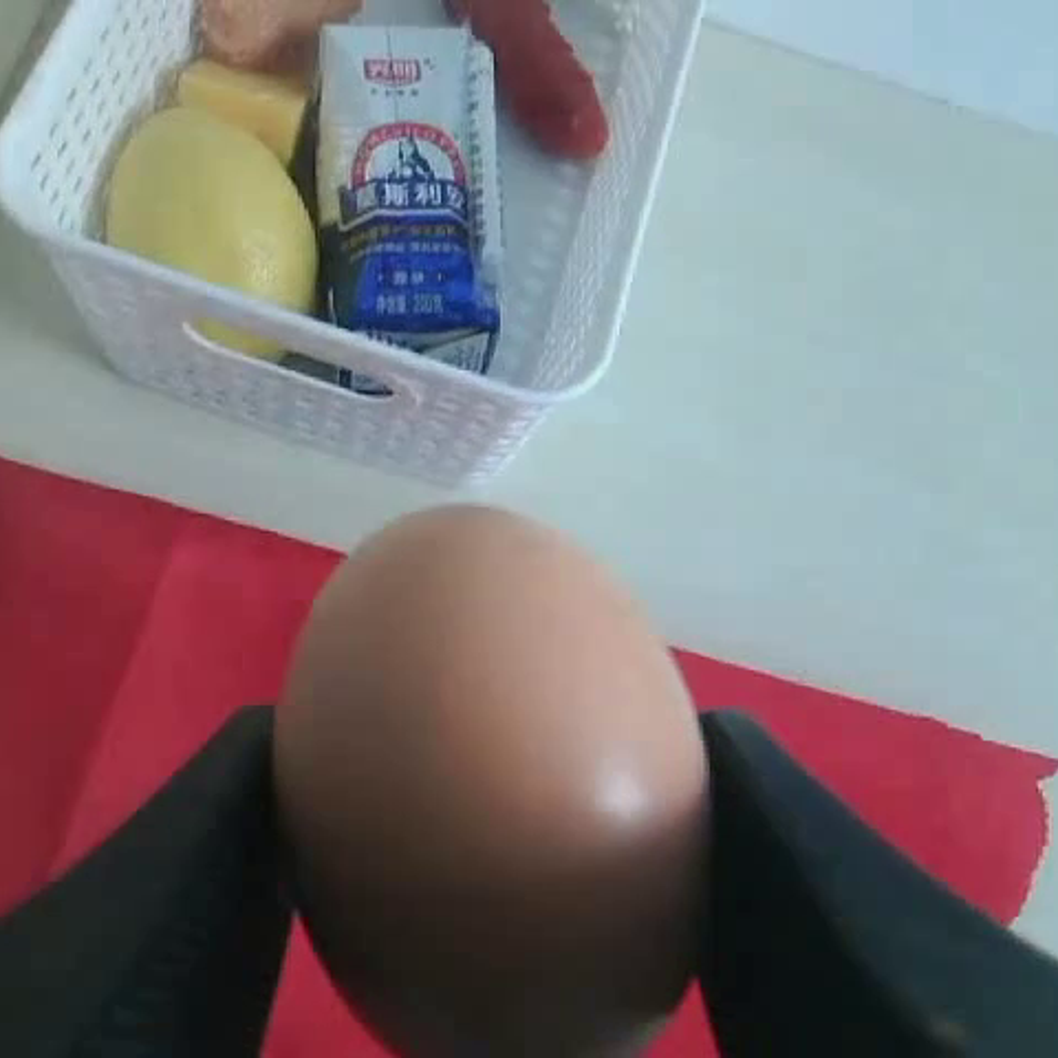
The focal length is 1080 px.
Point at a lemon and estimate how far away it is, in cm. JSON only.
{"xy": [208, 203], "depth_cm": 28.4}
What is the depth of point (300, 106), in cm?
31.7
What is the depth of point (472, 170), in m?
0.309
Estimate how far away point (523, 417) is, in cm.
26.1
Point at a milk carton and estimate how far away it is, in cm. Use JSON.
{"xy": [411, 195], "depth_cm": 30.1}
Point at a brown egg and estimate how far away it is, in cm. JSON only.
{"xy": [490, 783], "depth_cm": 8.9}
